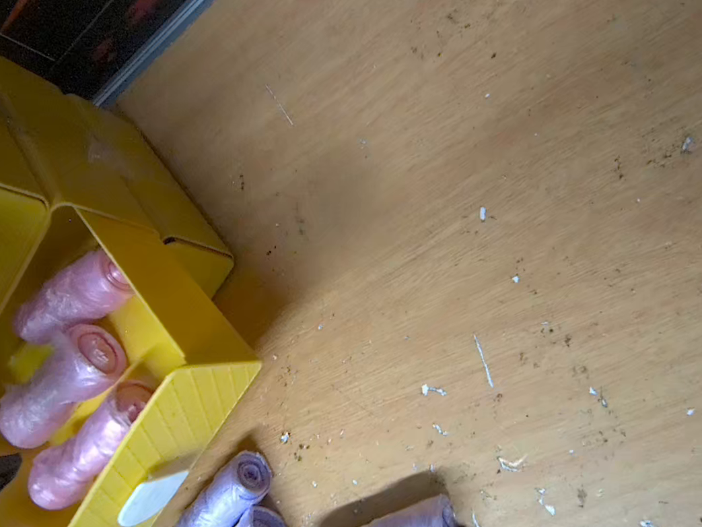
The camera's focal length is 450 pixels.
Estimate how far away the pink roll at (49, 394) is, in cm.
29.6
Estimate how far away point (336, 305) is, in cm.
33.5
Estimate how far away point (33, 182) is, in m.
0.25
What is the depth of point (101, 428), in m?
0.27
